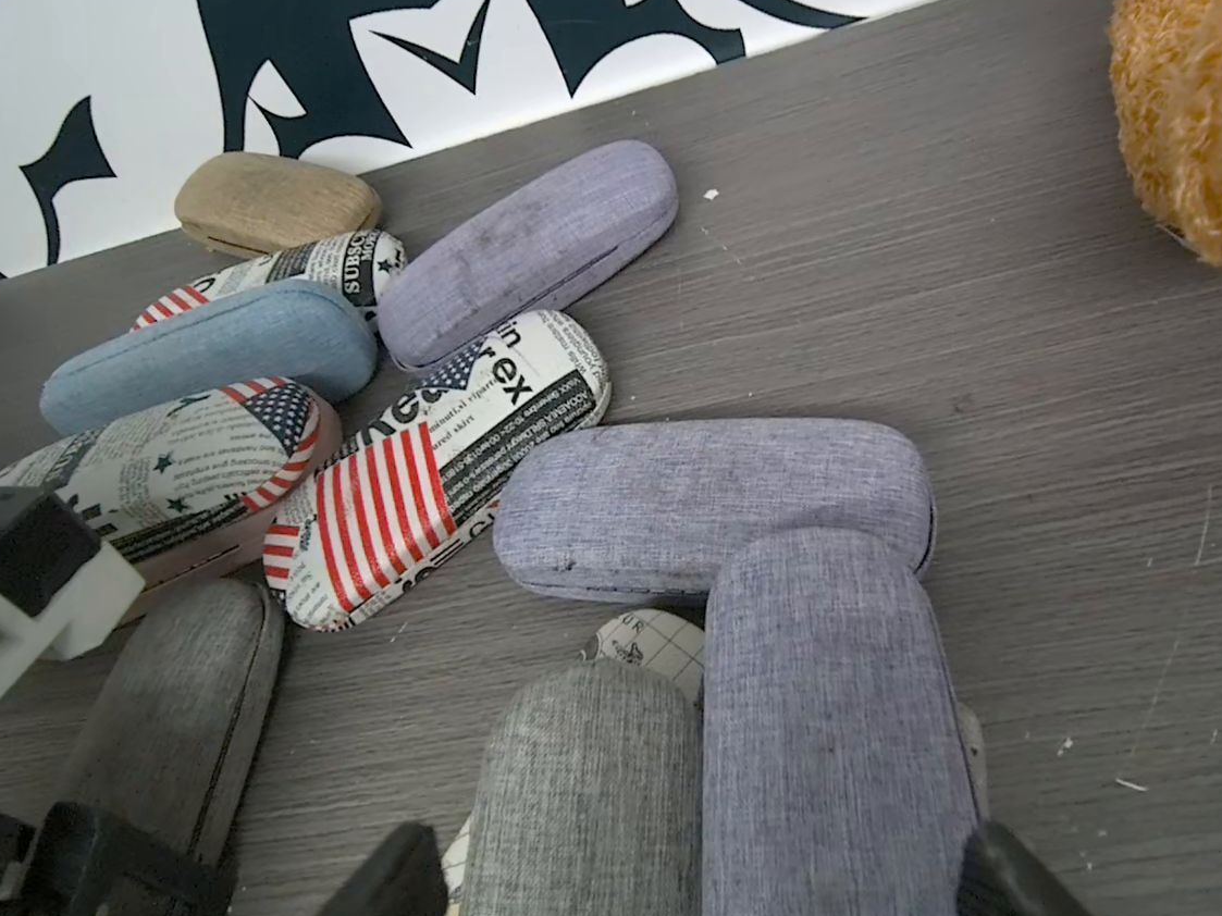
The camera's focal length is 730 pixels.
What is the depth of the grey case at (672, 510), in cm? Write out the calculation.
Real size ≈ 15.1 cm
Edge pixels: (498, 522), (931, 493)
Size in the image = √((931 − 498)² + (522 − 493)²) = 434 px
Distance from the camera = focal length × real size / size in the image = 730 × 15.1 / 434 = 25.4 cm
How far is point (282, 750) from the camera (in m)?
0.285
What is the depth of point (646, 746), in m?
0.179
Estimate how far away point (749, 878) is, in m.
0.155
